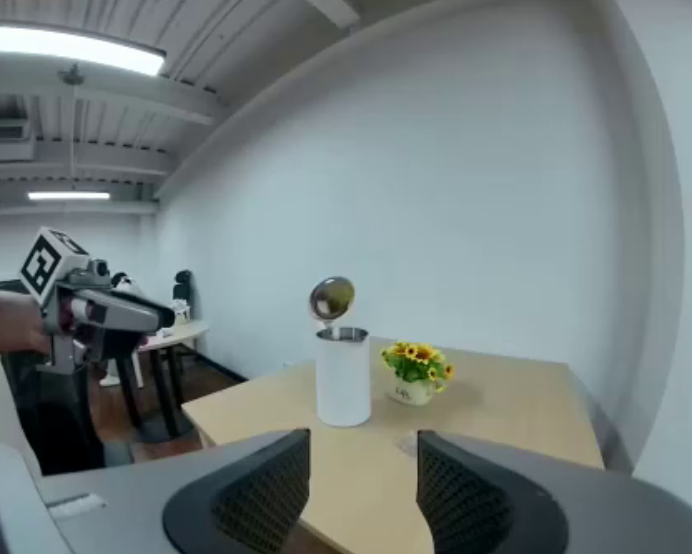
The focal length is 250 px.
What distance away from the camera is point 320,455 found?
0.443 meters

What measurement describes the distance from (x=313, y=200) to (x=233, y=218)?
44.37 inches

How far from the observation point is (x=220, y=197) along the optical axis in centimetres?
256.7

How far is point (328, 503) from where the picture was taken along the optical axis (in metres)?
0.316

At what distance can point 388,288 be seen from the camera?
1.349 m

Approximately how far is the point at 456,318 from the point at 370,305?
19.67 inches

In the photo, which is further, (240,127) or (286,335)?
(240,127)

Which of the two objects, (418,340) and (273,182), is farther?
(273,182)

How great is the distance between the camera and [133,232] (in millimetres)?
4613

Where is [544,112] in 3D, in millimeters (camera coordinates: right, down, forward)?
(832, -740, 820)

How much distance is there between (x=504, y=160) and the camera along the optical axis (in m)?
0.952

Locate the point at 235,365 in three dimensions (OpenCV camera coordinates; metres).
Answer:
(-1.246, 0.957, 2.564)

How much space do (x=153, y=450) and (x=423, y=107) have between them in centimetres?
272.0

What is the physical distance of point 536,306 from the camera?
890mm

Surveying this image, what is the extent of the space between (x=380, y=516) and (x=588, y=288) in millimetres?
1082

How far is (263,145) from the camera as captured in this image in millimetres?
2043

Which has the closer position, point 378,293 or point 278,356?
point 378,293

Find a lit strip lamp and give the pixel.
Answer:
(65,47)
